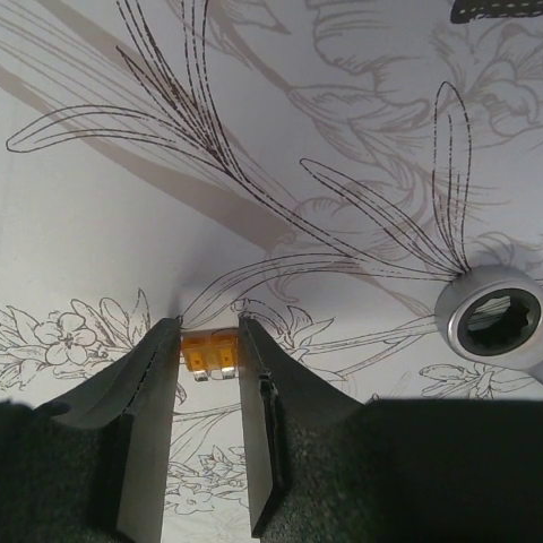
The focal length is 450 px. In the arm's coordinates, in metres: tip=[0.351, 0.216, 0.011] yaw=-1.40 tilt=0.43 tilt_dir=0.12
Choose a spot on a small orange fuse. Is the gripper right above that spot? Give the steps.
Small orange fuse: pixel (207, 350)
Spot straight below the gripper: (198, 323)
Offset right in the image ≈ 0.003 m
Offset up in the image ≈ -0.008 m
Image right, in the arm's axes = (cos(yaw), sin(yaw)) = (cos(-1.40), sin(-1.40)) = (0.170, -0.985)
Image up, in the arm's axes = (-sin(yaw), cos(yaw)) = (0.985, 0.170)
Move = offset right × image right + offset up × image up = 0.003 × (0.170, -0.985) + (-0.008) × (0.985, 0.170) = (-0.007, -0.004) m
Goal = tip + move = (0.351, 0.216) + (-0.007, -0.004) = (0.344, 0.212) m
Distance to move = √((-0.007)² + (-0.004)²) = 0.008 m
Lined up (within 0.02 m)? 0.008 < 0.02, so yes
